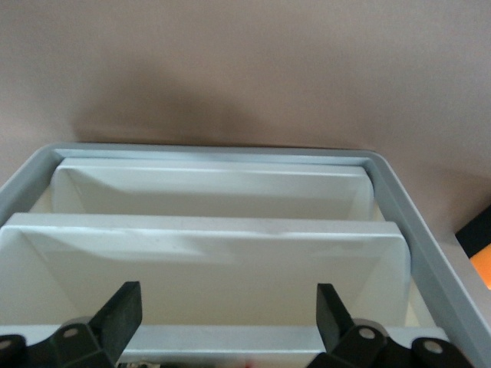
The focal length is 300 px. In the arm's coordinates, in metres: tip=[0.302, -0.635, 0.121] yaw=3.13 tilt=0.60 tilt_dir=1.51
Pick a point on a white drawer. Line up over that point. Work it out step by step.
White drawer: at (207, 261)
Going straight down, the gripper lands at: (229, 299)
Gap right in the picture ~ -0.019 m
Gap up in the picture ~ -0.016 m, after correcting for the viewing angle (in raw pixels, the point is above the landing spot)
Picture right, in the arm's axes = (cos(yaw), sin(yaw)) = (cos(3.13), sin(3.13)) = (-1.000, 0.012)
Picture up, in the arm's axes = (-sin(yaw), cos(yaw)) = (-0.012, -1.000)
Move = gap right * picture right + gap up * picture up = -0.019 * (-1.000, 0.012) + (-0.016) * (-0.012, -1.000) = (0.019, 0.016) m
Goal = tip + move = (0.302, -0.635) + (0.019, 0.016) = (0.321, -0.619) m
Length of the move = sqrt(0.019**2 + 0.016**2) = 0.025 m
Lined up already (within 0.02 m)? 0.025 >= 0.02, so no
